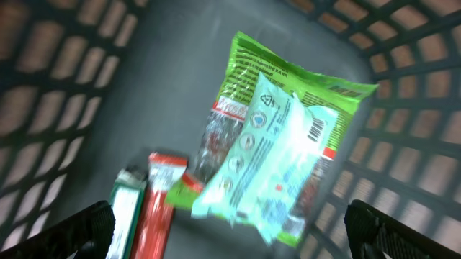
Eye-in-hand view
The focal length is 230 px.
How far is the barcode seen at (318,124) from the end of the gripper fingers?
About 140 millimeters
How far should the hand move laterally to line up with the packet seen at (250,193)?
Right by 16 millimeters
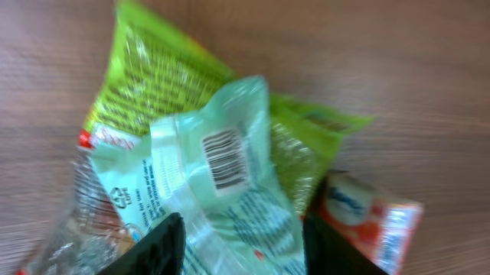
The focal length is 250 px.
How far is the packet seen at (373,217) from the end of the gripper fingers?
About 84 millimeters
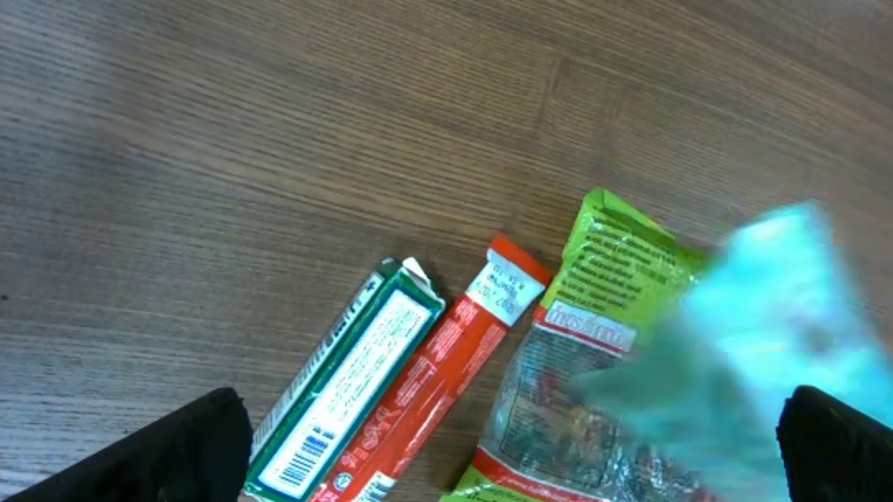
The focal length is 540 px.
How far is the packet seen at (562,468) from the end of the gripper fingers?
About 165 millimeters
